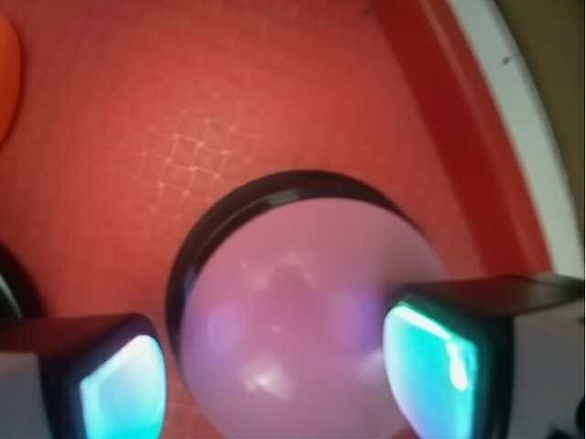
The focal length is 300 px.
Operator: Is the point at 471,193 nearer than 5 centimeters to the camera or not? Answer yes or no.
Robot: No
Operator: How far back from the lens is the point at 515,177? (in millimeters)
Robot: 94 millimeters
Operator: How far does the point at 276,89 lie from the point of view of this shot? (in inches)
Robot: 3.9 inches
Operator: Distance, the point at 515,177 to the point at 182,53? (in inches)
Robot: 4.5 inches
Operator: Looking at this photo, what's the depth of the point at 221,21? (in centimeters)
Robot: 9.6 centimeters
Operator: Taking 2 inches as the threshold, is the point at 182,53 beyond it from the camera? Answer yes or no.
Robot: Yes
